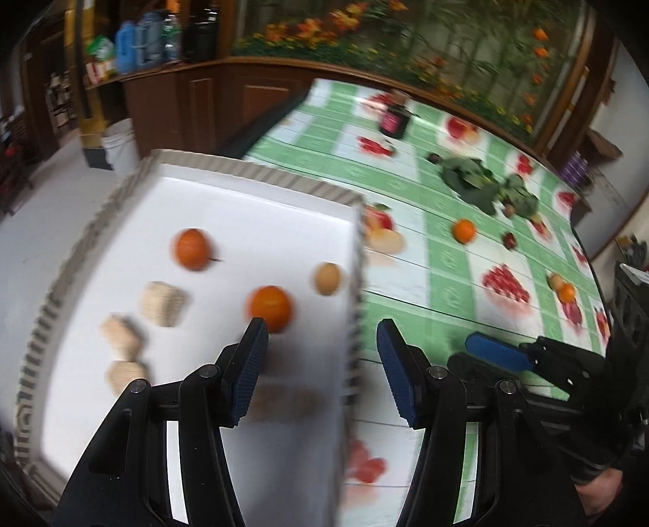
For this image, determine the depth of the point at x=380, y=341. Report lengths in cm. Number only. 11.2
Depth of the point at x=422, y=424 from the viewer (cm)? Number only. 6.4
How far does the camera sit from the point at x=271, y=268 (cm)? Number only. 20.0
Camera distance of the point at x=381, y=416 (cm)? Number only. 15.0
